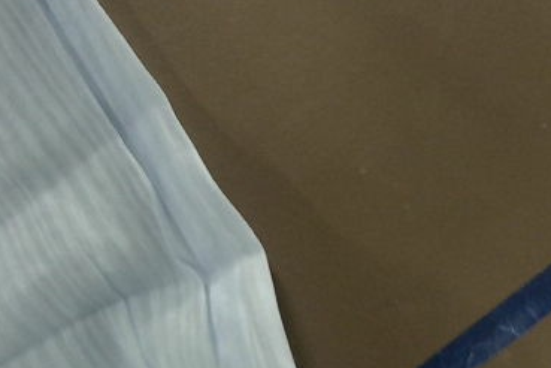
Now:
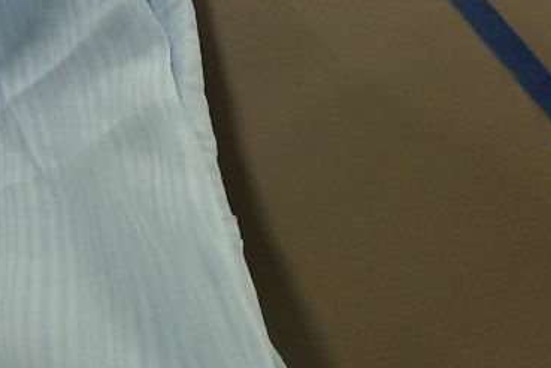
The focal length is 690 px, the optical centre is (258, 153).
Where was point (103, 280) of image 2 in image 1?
out of view
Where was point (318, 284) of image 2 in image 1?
out of view
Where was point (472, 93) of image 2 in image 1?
out of view
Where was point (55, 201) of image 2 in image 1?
out of view
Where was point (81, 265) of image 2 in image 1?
out of view
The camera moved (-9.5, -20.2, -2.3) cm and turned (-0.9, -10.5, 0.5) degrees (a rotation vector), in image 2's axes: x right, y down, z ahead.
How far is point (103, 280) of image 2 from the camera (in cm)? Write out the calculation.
Same point in image 1: out of view, so can't triangulate
Depth by eye ≈ 21.7 cm
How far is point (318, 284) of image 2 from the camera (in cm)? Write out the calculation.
Same point in image 1: out of view, so can't triangulate
Depth by eye ≈ 24.2 cm
